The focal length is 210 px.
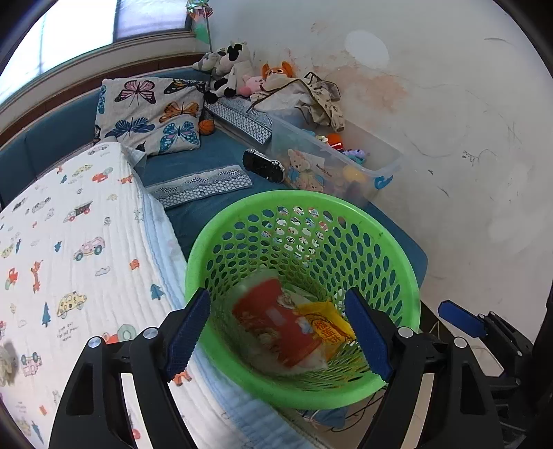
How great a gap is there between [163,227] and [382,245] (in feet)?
0.95

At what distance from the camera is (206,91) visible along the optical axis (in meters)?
0.93

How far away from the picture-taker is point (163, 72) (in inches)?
31.74

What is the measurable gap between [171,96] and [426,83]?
110.5 cm

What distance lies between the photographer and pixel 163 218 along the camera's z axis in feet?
0.80

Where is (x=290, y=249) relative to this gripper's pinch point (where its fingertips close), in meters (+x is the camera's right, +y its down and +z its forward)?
(0.026, -0.010, 0.236)

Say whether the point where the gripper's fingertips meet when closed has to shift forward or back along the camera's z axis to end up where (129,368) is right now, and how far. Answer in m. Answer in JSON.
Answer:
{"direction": "back", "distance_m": 0.074}

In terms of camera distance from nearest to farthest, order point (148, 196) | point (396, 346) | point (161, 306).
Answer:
point (396, 346), point (161, 306), point (148, 196)

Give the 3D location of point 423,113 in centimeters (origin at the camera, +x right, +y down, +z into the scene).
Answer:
(50.2, -41.6, 50.6)

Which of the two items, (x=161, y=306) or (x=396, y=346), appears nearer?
(x=396, y=346)

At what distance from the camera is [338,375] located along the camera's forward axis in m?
0.19

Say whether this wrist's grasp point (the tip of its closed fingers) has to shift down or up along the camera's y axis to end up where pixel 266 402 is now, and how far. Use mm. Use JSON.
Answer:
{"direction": "down", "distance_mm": 99}

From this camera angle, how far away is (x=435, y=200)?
0.61 m

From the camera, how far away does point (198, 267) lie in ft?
0.64

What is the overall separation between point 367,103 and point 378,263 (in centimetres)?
68.4

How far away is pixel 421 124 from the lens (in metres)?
0.53

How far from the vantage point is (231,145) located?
944 millimetres

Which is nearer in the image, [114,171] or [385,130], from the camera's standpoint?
[114,171]

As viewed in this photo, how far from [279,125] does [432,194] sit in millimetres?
603

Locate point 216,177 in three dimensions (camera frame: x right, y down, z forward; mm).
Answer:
(-226, -219, 763)

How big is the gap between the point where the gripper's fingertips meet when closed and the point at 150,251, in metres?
0.15

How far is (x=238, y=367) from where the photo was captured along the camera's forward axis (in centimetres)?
14.4

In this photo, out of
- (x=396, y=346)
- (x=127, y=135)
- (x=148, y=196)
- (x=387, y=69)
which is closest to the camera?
(x=396, y=346)

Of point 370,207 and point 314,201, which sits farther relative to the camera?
point 370,207

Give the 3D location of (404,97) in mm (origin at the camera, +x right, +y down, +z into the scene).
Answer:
(448, -481, 527)

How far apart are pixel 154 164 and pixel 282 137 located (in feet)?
1.83
